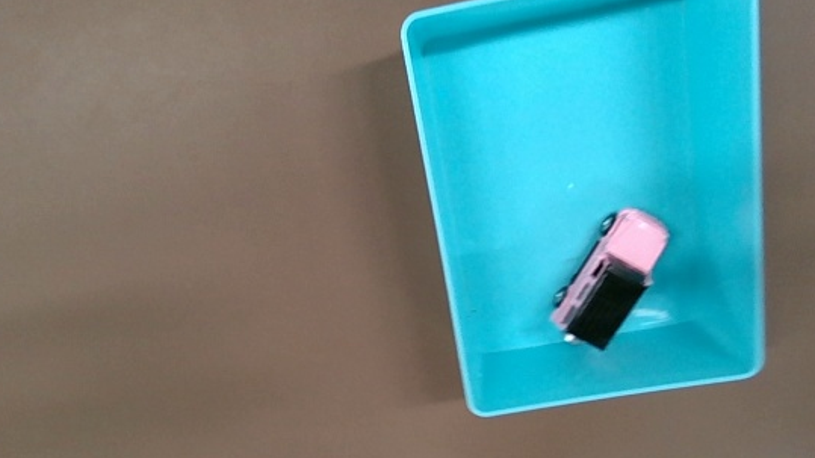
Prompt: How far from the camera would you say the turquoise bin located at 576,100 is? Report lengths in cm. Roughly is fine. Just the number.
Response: 51

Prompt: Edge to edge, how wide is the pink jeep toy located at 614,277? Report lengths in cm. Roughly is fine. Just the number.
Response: 5

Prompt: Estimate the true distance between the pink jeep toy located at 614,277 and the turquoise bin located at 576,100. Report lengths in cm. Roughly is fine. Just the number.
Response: 16

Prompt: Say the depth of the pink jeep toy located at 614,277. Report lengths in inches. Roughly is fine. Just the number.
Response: 19

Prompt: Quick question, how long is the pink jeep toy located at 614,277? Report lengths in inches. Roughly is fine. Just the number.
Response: 5

